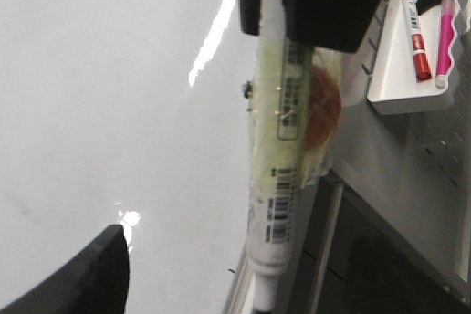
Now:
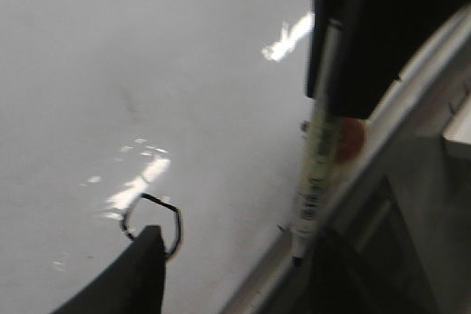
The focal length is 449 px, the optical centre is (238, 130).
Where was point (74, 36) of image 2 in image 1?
out of view
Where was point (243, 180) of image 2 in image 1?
[176, 240]
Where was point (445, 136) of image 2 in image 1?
[371, 99]
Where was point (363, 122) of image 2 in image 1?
moved
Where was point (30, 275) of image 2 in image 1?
out of view
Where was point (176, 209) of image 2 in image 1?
hidden
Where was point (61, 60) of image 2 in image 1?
out of view
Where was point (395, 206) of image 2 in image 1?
[347, 187]
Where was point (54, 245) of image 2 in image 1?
out of view
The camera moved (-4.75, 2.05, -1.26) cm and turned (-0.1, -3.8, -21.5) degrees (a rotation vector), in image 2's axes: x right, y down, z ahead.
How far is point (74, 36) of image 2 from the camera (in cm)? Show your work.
In image 1: out of view, so can't triangulate
Depth: about 29.9 cm
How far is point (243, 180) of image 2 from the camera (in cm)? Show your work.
In image 1: (176, 240)
Lens distortion: small
Without the rotation = (176, 240) rotated by (0.1, 3.8, 21.5) degrees = (170, 214)
Parallax in x = 170 - 243 = -73 px
Pixels from centre = 170 - 238 = -68 px
Depth = (focal length * move right - pixels from centre * move ahead) / parallax = (449 * (-4.75) - (-68) * (-1.26)) / (-73) = (-2132.75 - 85.68) / (-73) = -2218.43 / (-73) = 30.4 cm
